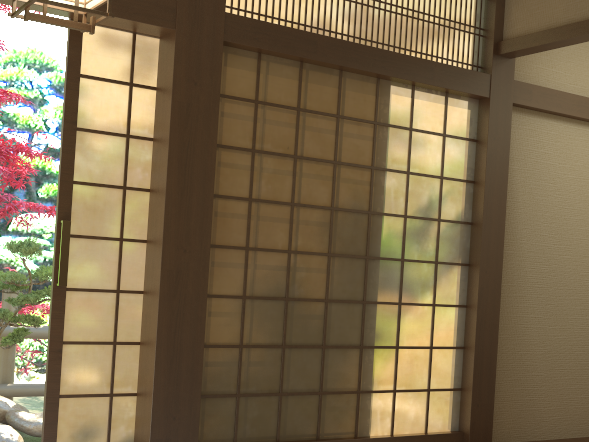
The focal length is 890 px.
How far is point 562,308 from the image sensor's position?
575cm

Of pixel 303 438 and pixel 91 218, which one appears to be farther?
pixel 303 438

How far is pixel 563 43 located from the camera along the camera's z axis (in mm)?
4996

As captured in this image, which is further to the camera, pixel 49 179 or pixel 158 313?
pixel 49 179

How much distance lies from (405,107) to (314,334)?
4.61 feet

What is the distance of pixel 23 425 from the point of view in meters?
5.70

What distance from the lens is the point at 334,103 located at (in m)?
4.82

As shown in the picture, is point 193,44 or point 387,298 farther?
point 387,298

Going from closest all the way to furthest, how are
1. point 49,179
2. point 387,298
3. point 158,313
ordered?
1. point 158,313
2. point 387,298
3. point 49,179

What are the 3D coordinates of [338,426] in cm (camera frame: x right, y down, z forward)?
(24, 113, 481)

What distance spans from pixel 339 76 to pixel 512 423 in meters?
2.43

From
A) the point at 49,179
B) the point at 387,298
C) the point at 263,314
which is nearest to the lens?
the point at 263,314

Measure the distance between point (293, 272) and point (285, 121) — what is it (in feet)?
2.59

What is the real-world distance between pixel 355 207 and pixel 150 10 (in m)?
1.53

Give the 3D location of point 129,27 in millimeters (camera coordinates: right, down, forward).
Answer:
(-779, -911, 4236)

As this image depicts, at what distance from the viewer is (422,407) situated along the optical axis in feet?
16.8

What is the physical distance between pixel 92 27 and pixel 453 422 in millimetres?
3541

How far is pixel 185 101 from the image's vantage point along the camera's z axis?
4243mm

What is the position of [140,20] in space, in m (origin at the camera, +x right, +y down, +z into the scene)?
(-0.71, -0.92, 4.13)

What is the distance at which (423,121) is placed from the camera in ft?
16.9

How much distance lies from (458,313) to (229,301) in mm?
1558

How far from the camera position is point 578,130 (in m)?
5.84

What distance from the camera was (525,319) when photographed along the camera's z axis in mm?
5568
